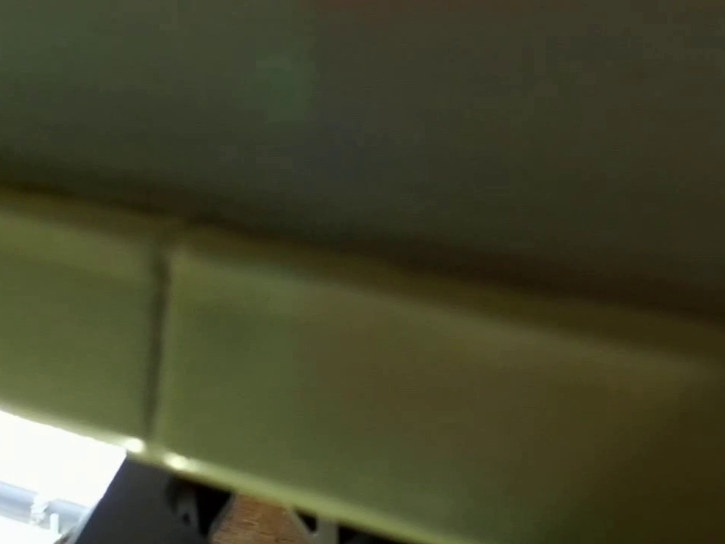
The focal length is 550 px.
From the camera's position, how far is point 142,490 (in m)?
0.088

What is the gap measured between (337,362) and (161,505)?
0.044 metres

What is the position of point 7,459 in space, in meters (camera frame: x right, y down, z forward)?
(-0.589, 0.312, 0.912)

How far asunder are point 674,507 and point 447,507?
2.4 cm

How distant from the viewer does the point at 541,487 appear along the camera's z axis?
0.061m

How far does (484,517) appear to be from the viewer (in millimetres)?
62

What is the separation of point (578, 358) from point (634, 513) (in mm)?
19

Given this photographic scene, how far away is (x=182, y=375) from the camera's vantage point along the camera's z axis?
65 millimetres

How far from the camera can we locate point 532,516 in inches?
2.41

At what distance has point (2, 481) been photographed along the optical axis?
0.914 meters

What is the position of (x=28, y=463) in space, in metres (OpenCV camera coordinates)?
(-0.548, 0.314, 0.901)

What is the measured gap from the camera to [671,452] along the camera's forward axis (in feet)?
0.193

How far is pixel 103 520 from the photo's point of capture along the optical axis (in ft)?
0.269

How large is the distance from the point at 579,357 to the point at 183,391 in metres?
0.045

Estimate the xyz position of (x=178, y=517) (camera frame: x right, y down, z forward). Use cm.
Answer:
(-2.8, 3.8, 8.4)

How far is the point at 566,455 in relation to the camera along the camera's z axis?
6.0 cm
